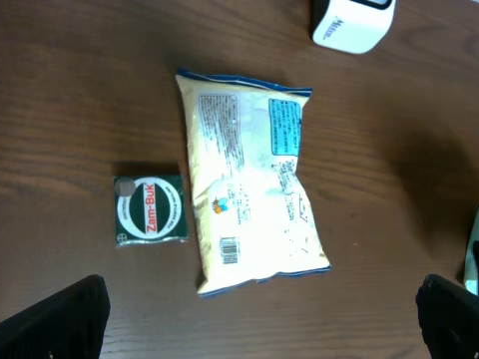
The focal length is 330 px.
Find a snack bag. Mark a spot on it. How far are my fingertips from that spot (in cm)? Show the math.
Where the fingertips would meet: at (257, 294), depth ≈ 9.5 cm
Snack bag: at (260, 244), depth ≈ 30.5 cm
Ahead = object depth - fingertip depth = 30.5 - 9.5 = 21.0 cm
Right of the fingertips ≈ 0.2 cm
Down from the fingertips ≈ 2.7 cm
Total distance = sqrt(ahead^2 + right^2 + down^2) = sqrt(21.0^2 + 0.2^2 + 2.7^2) = 21.2 cm
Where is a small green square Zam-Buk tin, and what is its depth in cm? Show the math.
Position in the image: (150, 195)
Edges: (116, 211), (183, 208)
Size in the image = sqrt((183 - 116)^2 + (211 - 208)^2) = 67 px
Actual size ≈ 5.9 cm
Depth = focal length * actual size / size in the image = 330 * 5.9 / 67 = 29.1 cm
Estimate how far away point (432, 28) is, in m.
0.503
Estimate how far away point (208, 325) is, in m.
0.317
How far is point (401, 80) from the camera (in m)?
0.461
